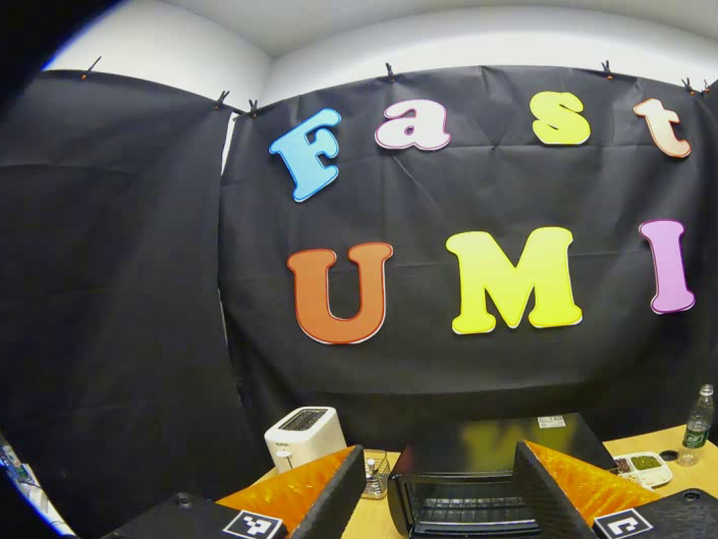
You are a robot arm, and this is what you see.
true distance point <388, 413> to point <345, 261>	460 mm.
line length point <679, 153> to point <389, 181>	913 mm.
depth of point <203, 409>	778 mm.
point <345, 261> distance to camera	864 mm.
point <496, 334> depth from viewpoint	693 mm.
